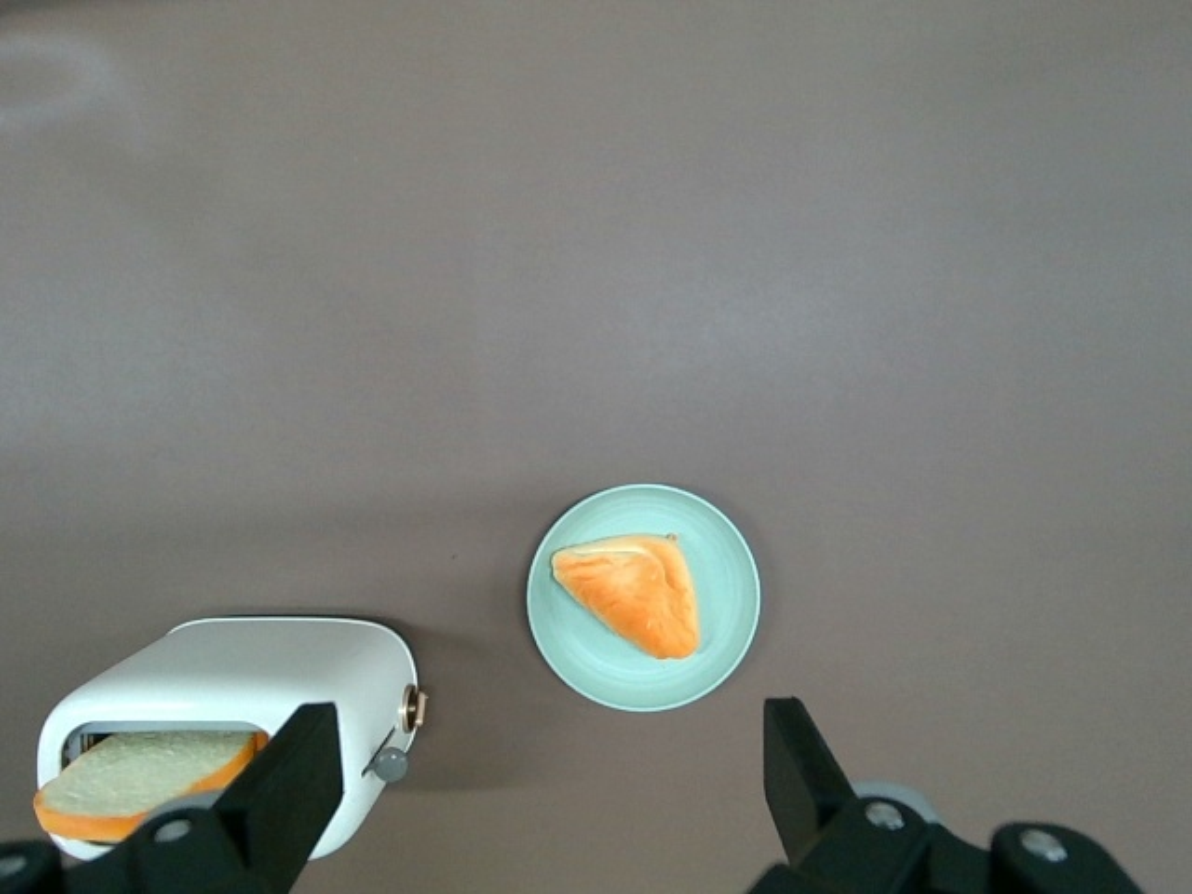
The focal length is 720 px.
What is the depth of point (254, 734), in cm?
50.0
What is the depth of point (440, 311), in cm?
62.0
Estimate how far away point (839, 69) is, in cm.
60.2
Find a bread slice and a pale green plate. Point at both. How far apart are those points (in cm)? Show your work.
Bread slice: pixel (630, 578), depth ≈ 59.4 cm
Pale green plate: pixel (606, 669), depth ≈ 63.4 cm
Gap across the image ≈ 9.0 cm
Depth gap = 63.4 - 59.4 = 4.0 cm
Total distance = √(gap across the image² + depth gap²) = √(9.0² + 4.0²) = 9.8 cm
